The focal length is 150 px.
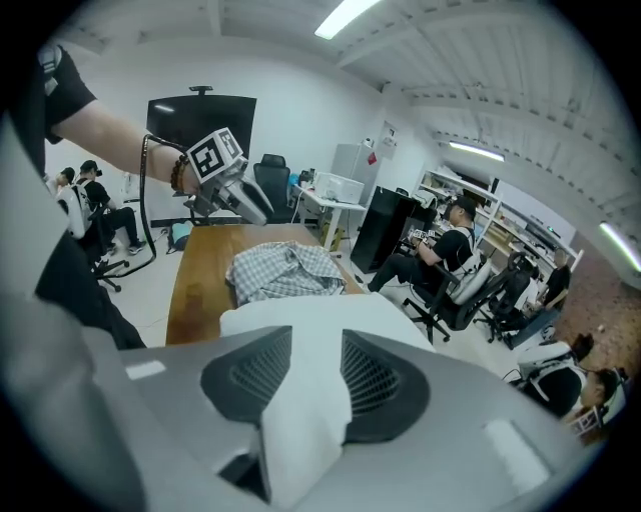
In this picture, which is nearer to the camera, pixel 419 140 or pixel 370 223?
pixel 370 223

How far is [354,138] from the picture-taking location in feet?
6.602

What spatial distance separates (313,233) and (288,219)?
0.690 meters

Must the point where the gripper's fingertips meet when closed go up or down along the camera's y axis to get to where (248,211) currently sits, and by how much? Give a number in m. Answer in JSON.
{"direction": "up", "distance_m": 0.125}

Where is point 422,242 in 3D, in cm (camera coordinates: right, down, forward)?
(86.5, -7.6, 112.9)

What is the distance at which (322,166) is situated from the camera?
2.117 metres

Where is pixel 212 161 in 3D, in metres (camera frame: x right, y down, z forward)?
(-0.171, -0.148, 0.202)

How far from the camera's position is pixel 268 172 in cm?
176.7

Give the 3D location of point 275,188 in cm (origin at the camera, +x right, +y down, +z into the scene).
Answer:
(-54.4, -82.7, 189.2)

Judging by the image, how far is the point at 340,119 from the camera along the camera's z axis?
179.4 cm

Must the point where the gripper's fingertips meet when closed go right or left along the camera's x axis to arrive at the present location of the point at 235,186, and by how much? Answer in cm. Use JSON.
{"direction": "left", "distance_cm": 14.3}

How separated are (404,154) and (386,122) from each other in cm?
77.0

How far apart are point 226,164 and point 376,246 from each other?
1.688 m

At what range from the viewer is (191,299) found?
32.7cm

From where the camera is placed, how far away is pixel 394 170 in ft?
8.421

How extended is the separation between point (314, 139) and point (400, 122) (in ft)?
5.479

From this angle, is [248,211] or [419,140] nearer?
[248,211]

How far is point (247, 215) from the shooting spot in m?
0.259

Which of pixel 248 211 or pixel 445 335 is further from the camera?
pixel 445 335

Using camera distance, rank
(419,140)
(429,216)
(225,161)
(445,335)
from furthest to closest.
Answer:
(419,140)
(429,216)
(445,335)
(225,161)

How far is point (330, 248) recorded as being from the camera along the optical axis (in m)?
1.969

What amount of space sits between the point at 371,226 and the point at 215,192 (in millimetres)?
1703

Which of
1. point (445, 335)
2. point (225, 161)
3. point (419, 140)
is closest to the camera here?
point (225, 161)

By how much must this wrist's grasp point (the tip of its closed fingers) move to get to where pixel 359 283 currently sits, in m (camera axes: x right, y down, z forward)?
(0.445, 0.285, 1.471)

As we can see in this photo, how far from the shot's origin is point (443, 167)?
2.977 metres

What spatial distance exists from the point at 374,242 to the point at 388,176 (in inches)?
68.11

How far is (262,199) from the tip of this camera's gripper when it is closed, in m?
0.293
